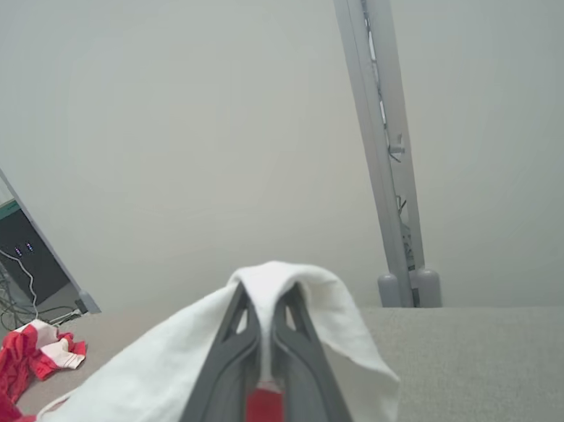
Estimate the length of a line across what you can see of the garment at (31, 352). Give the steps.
Physical size ≈ 8.4 cm
Edge pixels: (18, 328), (46, 377)
Size in pixels = √((46 − 18)² + (377 − 328)²) = 56 px
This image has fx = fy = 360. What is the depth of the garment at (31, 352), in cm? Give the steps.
Distance = focal length × physical size ÷ size in pixels = 360 × 8.4 ÷ 56 = 54.0 cm
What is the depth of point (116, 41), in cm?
67.8
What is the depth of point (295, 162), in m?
0.67
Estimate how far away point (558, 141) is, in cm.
50.2
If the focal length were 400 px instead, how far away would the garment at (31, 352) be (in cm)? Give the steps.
Distance = focal length × physical size ÷ size in pixels = 400 × 8.4 ÷ 56 = 60.0 cm
